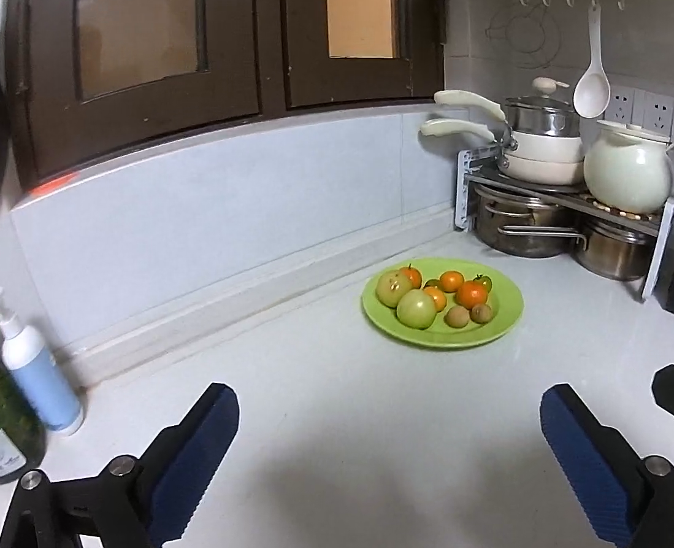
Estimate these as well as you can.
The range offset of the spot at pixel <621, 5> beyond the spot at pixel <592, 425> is twelve inches.
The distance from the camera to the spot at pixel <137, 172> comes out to fifteen inches.
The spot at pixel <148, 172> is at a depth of sixteen inches.
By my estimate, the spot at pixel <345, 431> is fourteen inches from the camera.
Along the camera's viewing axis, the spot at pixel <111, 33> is fourteen inches out.
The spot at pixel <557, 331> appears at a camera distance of seventeen inches.
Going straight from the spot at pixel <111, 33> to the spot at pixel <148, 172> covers nine inches.
